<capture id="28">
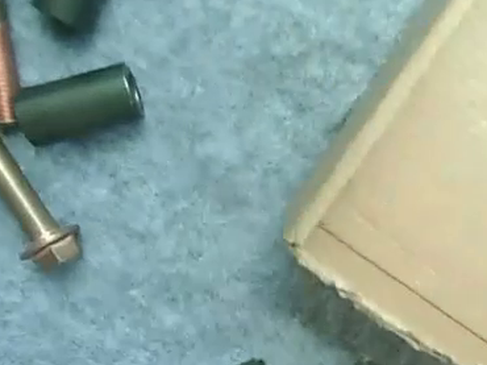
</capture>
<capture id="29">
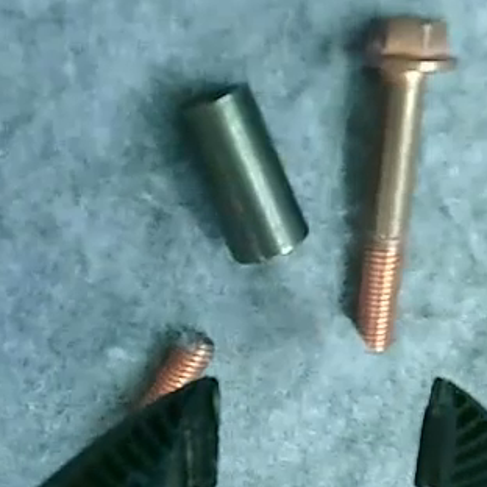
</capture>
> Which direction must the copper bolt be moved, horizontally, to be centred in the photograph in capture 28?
right
